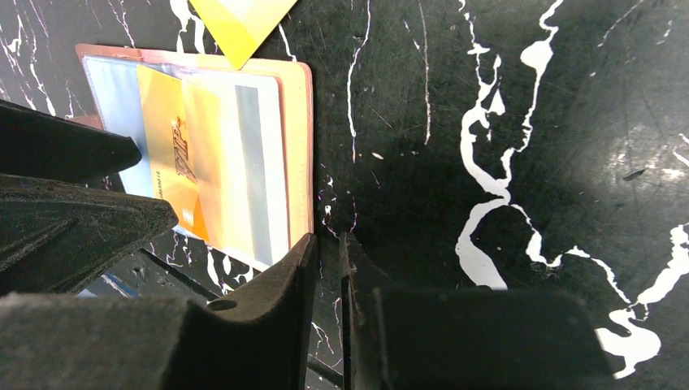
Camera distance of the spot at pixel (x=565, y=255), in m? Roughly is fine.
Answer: I'd say 0.11m.
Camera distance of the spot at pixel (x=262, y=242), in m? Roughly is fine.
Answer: I'd say 0.17m.
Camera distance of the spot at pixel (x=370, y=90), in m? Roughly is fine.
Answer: I'd say 0.12m.
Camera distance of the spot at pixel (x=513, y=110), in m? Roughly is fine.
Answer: I'd say 0.10m.
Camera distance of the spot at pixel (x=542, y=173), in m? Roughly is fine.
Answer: I'd say 0.10m.
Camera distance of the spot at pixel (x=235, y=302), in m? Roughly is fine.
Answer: I'd say 0.07m.
